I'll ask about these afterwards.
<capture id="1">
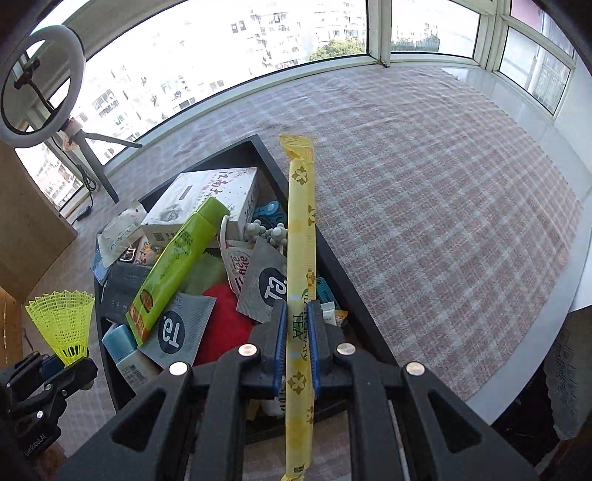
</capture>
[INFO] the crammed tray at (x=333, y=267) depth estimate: 0.20 meters.
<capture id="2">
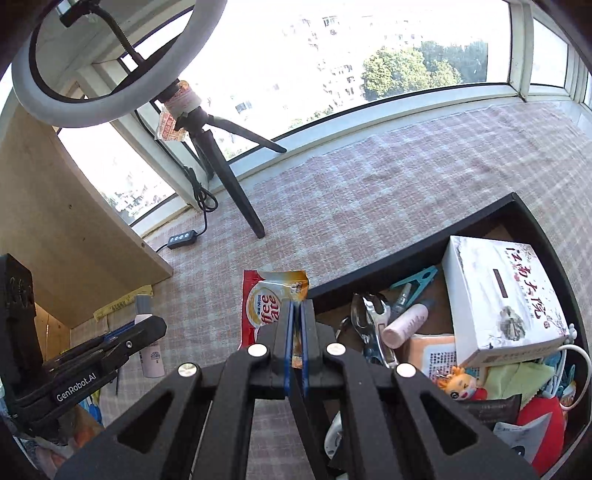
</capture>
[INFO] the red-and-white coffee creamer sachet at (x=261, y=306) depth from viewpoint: 0.14 meters.
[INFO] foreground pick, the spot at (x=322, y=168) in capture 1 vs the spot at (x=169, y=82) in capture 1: The spot at (x=322, y=168) in capture 1.
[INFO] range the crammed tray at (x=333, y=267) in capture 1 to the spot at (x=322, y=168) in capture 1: 0.18 meters.
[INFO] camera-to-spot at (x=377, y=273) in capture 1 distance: 0.24 meters.
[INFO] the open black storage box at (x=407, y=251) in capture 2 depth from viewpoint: 0.19 meters.
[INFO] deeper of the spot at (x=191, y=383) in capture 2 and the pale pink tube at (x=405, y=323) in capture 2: The pale pink tube at (x=405, y=323) in capture 2.
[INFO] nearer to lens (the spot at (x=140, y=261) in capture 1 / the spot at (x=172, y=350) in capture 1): The spot at (x=172, y=350) in capture 1.
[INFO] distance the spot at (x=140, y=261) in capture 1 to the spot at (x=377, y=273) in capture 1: 0.27 meters.
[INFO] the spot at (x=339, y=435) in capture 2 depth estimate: 0.13 meters.
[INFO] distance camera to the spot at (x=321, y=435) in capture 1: 0.17 meters.
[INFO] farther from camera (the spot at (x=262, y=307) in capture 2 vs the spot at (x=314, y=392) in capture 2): The spot at (x=262, y=307) in capture 2.
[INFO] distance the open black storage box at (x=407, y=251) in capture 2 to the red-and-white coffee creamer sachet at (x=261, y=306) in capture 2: 0.14 meters.
